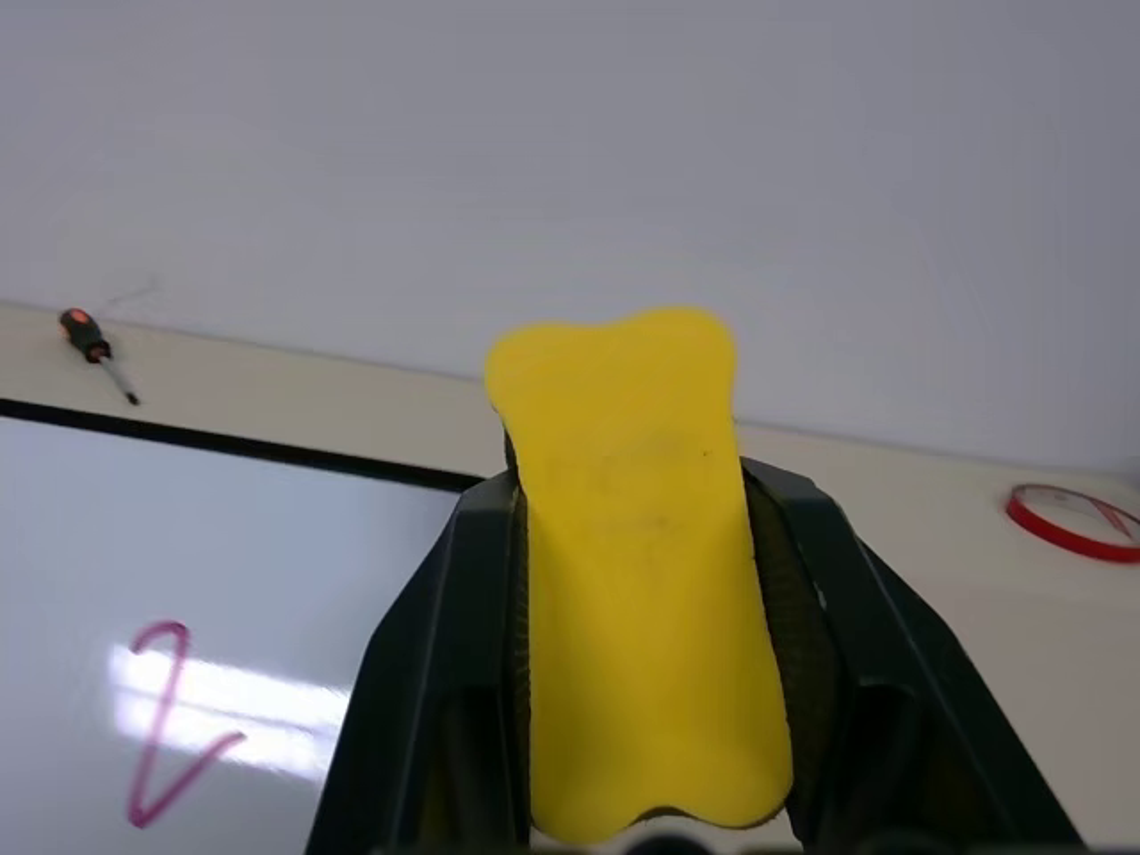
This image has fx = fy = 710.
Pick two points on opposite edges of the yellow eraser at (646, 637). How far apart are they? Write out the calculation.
Actual span ~ 6.5 cm
Edges: (612, 323), (665, 808)
Span in the image = sqrt((665 - 612)**2 + (808 - 323)**2) = 488 px
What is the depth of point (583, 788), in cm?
7.6
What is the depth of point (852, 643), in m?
0.064
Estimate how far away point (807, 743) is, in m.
0.071
